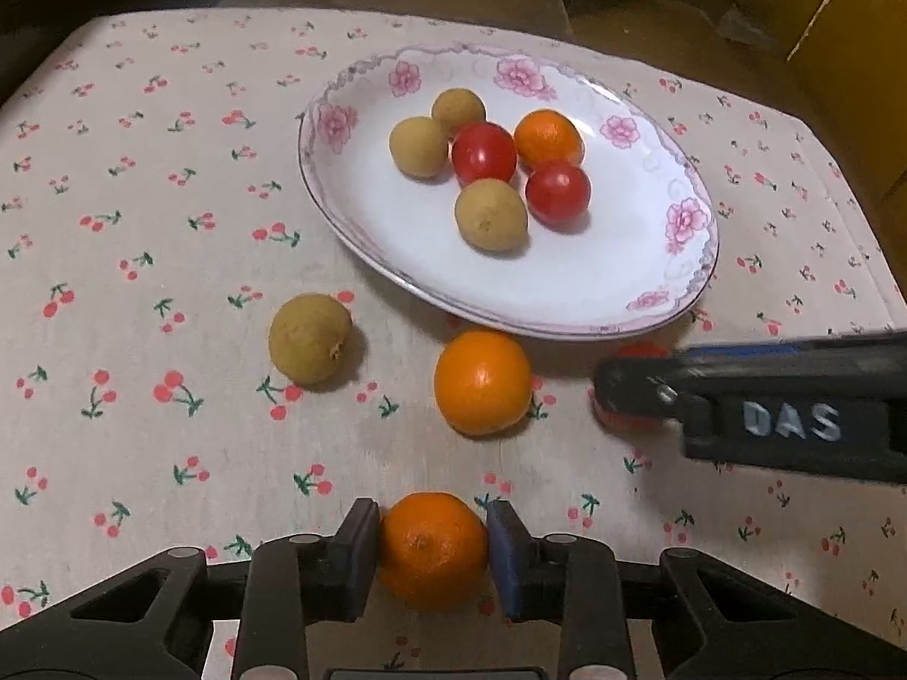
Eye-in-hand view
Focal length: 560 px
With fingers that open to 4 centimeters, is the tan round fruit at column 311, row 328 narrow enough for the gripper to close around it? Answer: Yep
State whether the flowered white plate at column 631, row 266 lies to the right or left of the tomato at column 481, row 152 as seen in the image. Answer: Right
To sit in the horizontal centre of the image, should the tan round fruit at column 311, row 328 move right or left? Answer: Right
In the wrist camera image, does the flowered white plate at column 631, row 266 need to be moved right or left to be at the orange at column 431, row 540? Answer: Left
